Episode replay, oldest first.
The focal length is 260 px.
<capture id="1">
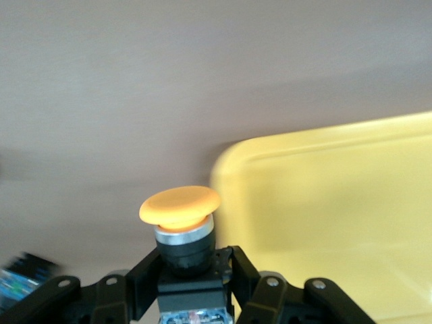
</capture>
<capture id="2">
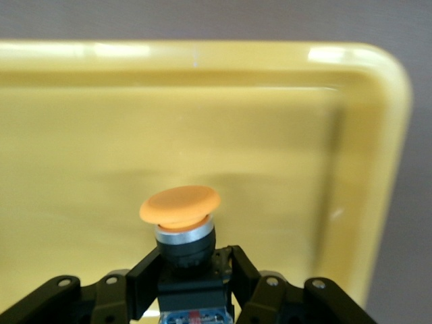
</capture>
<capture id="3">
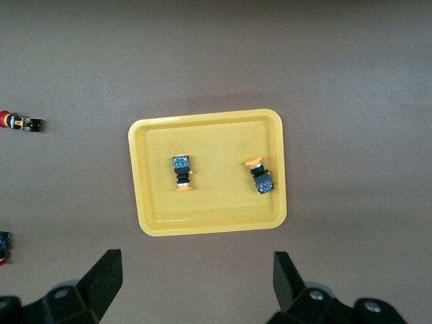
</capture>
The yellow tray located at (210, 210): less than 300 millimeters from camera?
no
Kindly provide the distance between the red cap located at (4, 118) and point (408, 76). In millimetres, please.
885 millimeters
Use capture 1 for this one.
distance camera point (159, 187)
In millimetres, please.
243 millimeters
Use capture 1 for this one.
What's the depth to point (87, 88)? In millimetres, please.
225 millimeters
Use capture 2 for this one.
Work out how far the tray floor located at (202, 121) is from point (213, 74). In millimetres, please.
35 millimeters
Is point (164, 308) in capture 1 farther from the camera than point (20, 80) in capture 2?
no
